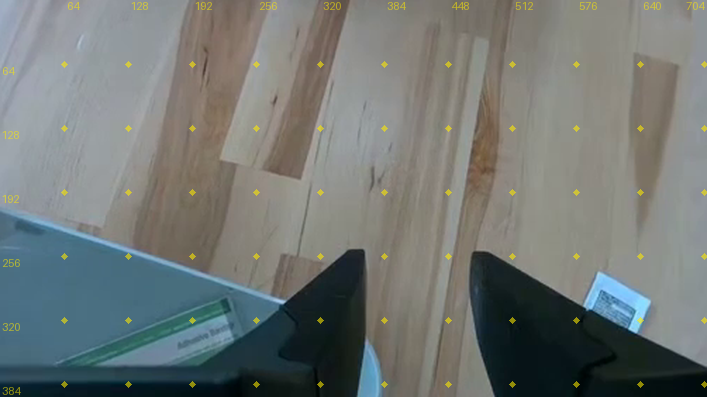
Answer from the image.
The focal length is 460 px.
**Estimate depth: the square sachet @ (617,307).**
237 millimetres

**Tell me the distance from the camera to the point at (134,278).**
224 millimetres

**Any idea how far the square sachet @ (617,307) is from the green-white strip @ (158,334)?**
234 millimetres

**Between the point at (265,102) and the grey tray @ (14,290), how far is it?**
149 millimetres

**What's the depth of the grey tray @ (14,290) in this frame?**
221 millimetres

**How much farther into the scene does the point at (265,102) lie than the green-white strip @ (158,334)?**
34 millimetres

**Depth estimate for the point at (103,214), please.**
234 millimetres

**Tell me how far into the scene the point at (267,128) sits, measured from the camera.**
249 millimetres

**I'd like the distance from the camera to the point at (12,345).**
216 millimetres

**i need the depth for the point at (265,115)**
251 millimetres

